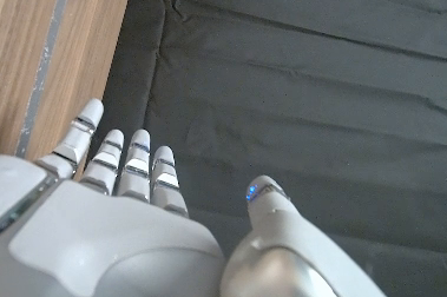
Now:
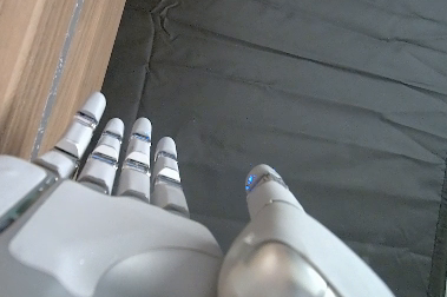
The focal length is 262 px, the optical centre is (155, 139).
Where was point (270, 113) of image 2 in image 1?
[296, 101]
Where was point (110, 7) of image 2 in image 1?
out of view
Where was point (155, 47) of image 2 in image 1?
[166, 31]
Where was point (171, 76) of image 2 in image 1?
[184, 61]
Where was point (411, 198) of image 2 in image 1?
out of view
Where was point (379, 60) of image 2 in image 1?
[428, 37]
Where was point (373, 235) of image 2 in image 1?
[413, 237]
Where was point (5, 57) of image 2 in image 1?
out of view
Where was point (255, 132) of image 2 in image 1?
[278, 122]
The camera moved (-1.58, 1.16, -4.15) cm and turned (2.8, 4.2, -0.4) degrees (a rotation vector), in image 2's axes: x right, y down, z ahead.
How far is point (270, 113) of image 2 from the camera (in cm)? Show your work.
In image 1: (296, 101)
Lens distortion: small
With the camera's turn undone = (296, 101) rotated by (-2.8, -4.2, 0.4) degrees = (272, 116)
Disparity in y = 116 - 113 = 3 px, too small to triangulate
Depth ≈ 60.0 cm
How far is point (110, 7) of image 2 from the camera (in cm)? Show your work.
In image 1: out of view, so can't triangulate
Depth ≈ 43.1 cm
